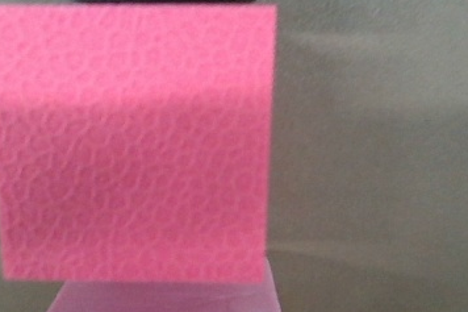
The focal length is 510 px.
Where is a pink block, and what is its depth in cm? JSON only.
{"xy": [129, 111], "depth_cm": 10.0}
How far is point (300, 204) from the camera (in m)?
0.169
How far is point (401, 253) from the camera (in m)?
0.173
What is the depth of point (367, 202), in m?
0.168
